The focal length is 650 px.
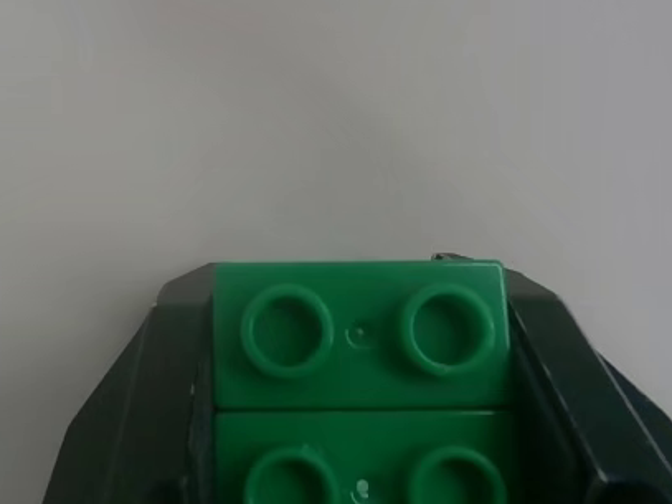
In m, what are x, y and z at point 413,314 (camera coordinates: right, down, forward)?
(0.008, 0.007, 0.074)

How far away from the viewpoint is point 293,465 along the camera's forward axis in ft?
0.23

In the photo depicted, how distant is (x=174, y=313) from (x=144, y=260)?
27 millimetres

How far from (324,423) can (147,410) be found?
2.0cm

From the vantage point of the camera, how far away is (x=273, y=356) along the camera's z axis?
0.07 meters

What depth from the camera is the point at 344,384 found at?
0.244 feet

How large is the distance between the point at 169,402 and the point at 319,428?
0.059ft

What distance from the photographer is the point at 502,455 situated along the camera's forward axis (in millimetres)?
74

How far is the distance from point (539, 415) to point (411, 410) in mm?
13

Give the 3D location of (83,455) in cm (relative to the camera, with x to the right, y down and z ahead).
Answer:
(-2.4, 1.9, 6.0)

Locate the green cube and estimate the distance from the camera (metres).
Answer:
[359,438], 0.073 metres

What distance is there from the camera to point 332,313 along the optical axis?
7.5cm

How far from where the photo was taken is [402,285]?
7.6 centimetres

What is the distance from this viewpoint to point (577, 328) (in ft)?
0.25

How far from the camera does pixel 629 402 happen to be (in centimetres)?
6.7
